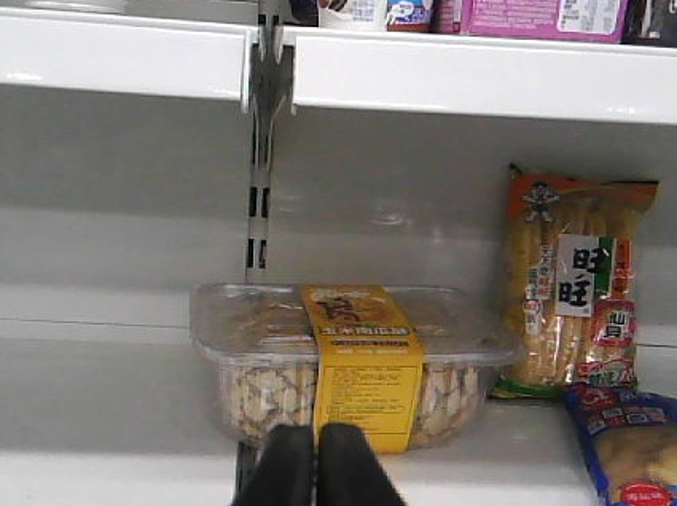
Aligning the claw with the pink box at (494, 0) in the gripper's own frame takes 0.092 m right and 0.064 m up.
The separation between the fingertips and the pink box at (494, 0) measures 0.345 m.
